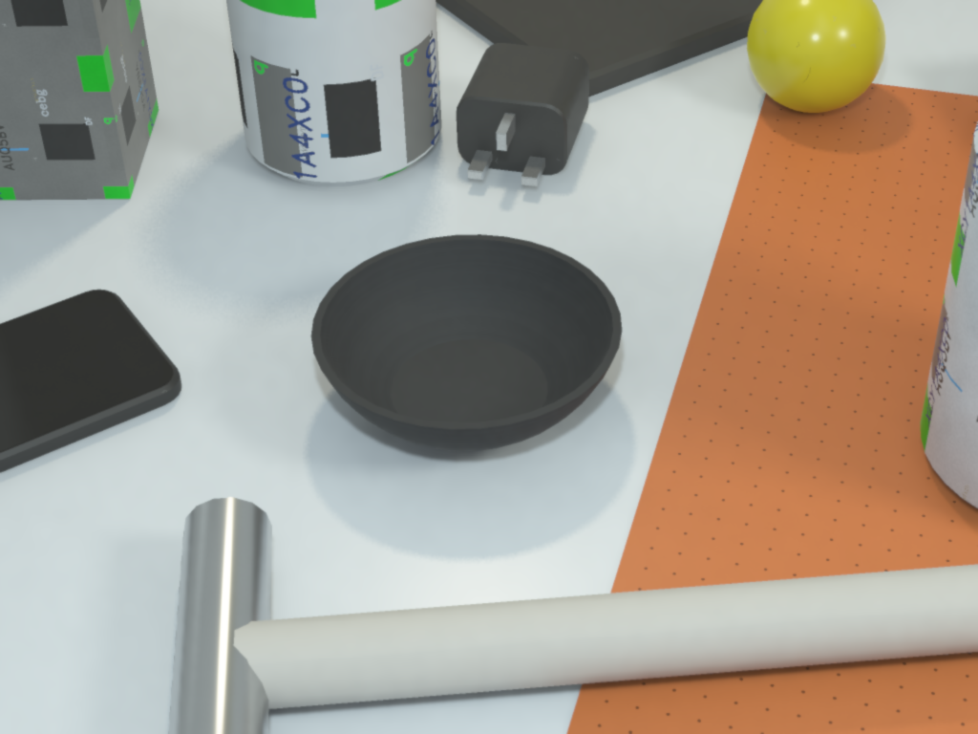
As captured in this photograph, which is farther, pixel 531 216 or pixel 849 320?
pixel 531 216

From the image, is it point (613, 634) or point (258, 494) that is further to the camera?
point (258, 494)

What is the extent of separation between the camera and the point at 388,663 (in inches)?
18.42

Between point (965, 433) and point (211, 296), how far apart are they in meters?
0.28

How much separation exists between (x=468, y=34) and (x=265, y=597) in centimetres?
36.4

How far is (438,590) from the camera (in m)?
0.52

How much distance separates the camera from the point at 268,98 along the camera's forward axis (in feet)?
2.17

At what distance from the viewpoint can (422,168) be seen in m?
0.69

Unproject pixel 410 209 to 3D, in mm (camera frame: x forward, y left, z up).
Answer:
(672, 31, 62)

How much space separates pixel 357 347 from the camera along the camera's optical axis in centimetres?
58.4

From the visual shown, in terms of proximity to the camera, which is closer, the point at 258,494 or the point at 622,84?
the point at 258,494

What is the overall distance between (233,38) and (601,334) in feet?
0.67

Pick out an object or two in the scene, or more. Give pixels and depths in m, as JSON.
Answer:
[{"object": "bowl", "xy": [466, 339], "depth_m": 0.603}, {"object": "ball", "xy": [816, 51], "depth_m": 0.680}]

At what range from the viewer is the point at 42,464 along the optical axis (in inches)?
22.22

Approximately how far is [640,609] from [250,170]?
11.85 inches

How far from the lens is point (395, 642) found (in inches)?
18.46

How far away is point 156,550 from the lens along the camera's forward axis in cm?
53.2

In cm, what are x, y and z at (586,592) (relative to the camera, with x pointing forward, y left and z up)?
(51.5, -3.0, -6.8)
